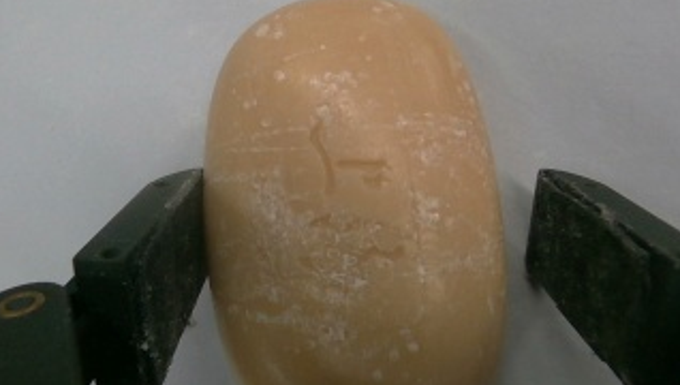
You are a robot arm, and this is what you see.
Camera-to-point at (26, 103) range? In centimetres, please.
=> Maybe 11.6 centimetres.
Where along the depth axis is the point at (657, 140), counting from the camera? In centimetres, please.
=> It's roughly 10.6 centimetres from the lens.
How much distance separates the camera from the point at (313, 356)? In centimetres, please.
=> I'd say 7.1 centimetres.
Is the point at (251, 116) located more distant from the camera compared to the point at (204, 112)?
=> no
